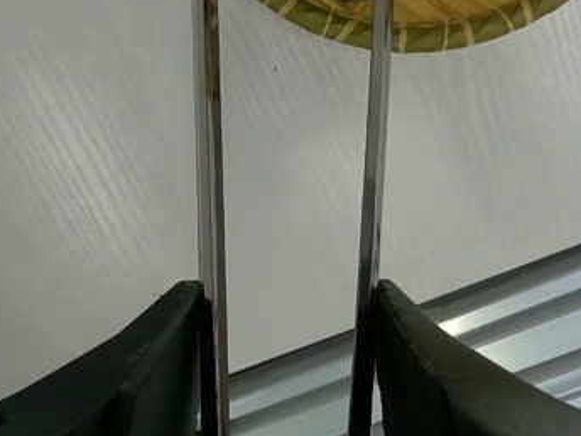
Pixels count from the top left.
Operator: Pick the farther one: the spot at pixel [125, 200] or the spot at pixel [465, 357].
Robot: spot at pixel [125, 200]
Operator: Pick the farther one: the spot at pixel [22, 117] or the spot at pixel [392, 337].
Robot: spot at pixel [22, 117]
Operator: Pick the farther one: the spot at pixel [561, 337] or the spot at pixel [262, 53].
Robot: spot at pixel [561, 337]
